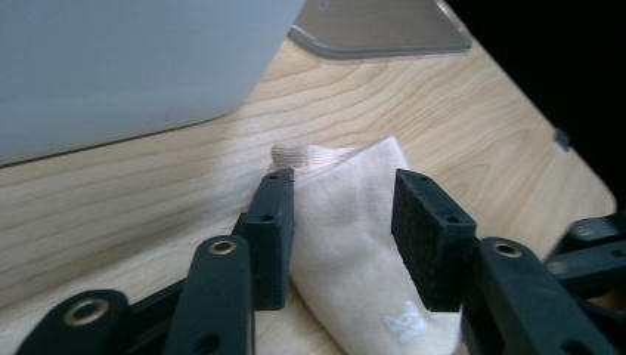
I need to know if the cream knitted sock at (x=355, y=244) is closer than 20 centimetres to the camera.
yes

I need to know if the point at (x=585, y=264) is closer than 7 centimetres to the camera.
no

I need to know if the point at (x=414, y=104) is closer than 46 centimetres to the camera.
yes

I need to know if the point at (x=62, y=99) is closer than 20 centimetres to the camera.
yes

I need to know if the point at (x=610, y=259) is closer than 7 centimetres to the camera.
no

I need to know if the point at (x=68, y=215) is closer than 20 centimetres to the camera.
yes

